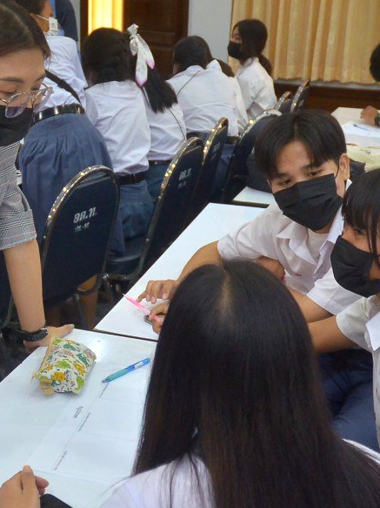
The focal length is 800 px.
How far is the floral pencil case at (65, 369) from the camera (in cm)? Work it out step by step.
Edge pixels: (71, 338), (47, 394)
True size ≈ 12.2 cm
Size in the image = sqrt((71 - 47)^2 + (394 - 338)^2) = 61 px
Distance = focal length * true size / size in the image = 800 * 12.2 / 61 = 160.0 cm
